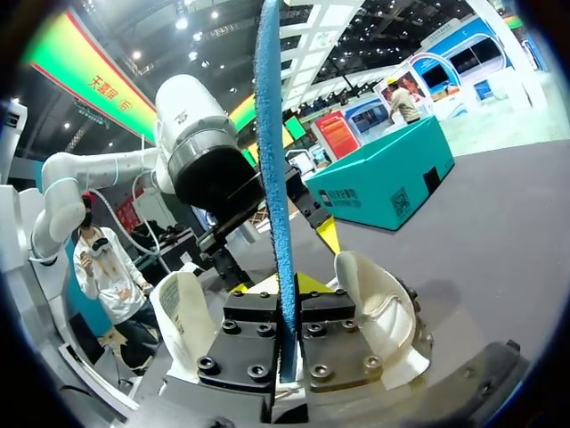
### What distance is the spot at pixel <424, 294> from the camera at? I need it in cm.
approximately 15 centimetres

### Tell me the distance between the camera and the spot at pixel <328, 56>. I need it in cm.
approximately 617 centimetres

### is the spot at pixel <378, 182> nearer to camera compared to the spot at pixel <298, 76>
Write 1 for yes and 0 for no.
1

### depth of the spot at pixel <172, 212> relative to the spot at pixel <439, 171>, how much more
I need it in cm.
approximately 441 centimetres

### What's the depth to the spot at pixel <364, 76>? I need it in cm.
approximately 712 centimetres

